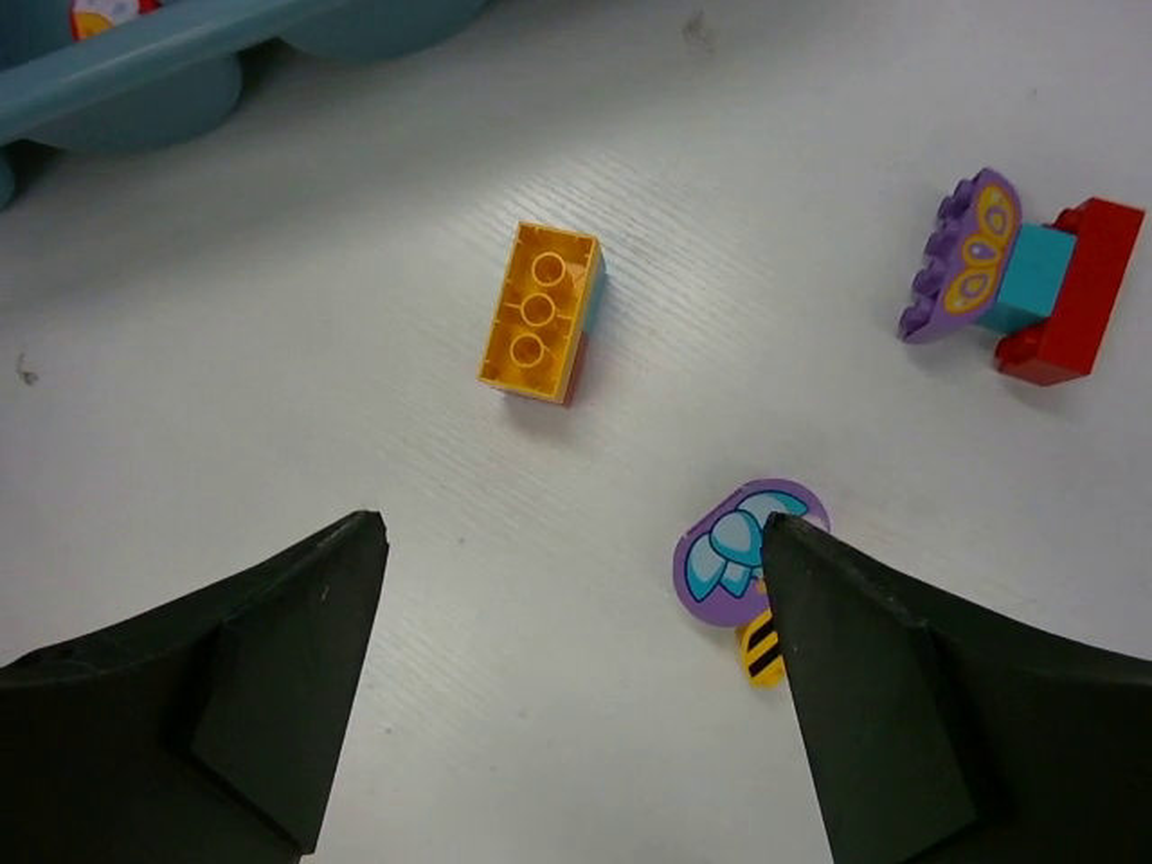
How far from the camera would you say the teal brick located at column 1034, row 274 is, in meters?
about 0.252m
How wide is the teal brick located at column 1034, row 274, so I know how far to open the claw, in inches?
about 0.8in
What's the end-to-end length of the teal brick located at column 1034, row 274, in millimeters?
about 39mm
